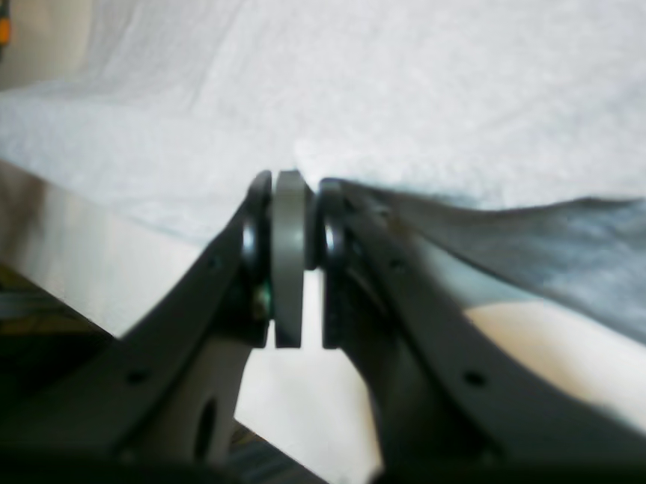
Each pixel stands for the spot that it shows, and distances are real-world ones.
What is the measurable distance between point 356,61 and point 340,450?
0.244 metres

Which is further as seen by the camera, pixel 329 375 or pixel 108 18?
pixel 108 18

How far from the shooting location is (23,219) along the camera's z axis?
590 mm

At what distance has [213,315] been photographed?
7.1 centimetres

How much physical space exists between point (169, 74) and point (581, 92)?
1.125 ft

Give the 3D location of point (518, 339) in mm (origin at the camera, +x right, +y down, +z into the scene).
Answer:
(92, 46, 199)

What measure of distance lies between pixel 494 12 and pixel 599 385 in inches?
7.28

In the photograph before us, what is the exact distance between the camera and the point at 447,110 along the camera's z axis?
8.84 inches

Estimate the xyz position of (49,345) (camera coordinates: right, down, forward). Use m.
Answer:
(-0.716, 0.270, 1.045)

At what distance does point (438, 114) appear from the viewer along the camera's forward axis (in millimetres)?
228

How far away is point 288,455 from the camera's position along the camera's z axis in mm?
275

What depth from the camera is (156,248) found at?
0.385m

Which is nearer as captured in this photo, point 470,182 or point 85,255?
point 470,182

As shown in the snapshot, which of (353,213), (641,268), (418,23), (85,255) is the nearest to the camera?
(353,213)

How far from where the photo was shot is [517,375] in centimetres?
6.0

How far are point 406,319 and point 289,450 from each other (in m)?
0.244

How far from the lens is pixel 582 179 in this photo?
19.0 cm

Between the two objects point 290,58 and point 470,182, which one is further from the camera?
point 290,58

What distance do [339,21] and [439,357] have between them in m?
0.269

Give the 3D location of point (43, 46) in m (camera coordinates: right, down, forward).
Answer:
(-0.424, -0.296, 0.593)

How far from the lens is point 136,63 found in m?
0.424

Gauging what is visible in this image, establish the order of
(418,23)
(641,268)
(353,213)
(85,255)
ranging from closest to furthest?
(353,213) → (641,268) → (418,23) → (85,255)
